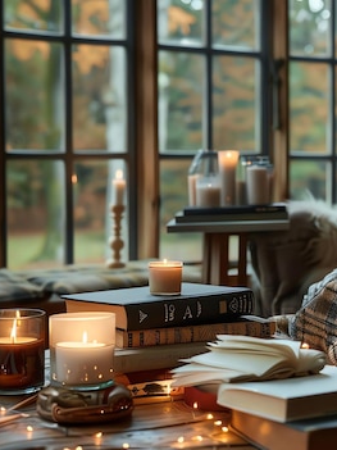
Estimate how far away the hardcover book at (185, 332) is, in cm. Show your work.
Endpoints: (116, 338), (275, 325)
True size: about 25.1 cm
Apparent size = sqrt((275 - 116)^2 + (338 - 325)^2) = 160 px
Focal length: about 970 px
Distance from the camera = focal length * true size / apparent size = 970 * 25.1 / 160 = 152.2 cm
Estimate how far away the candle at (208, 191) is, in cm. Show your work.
Endpoints: (208, 176), (208, 207)
True size: about 9.9 cm
Apparent size = 207 - 176 = 31 px
Distance from the camera = focal length * true size / apparent size = 970 * 9.9 / 31 = 309.8 cm
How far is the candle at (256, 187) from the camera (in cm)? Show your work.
Endpoints: (257, 165), (257, 205)
True size: about 12.7 cm
Apparent size = 205 - 165 = 40 px
Distance from the camera = focal length * true size / apparent size = 970 * 12.7 / 40 = 308.0 cm
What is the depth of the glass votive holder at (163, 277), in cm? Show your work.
Endpoints: (165, 259), (165, 295)
True size: about 5.8 cm
Apparent size = 295 - 259 = 36 px
Distance from the camera = focal length * true size / apparent size = 970 * 5.8 / 36 = 156.3 cm
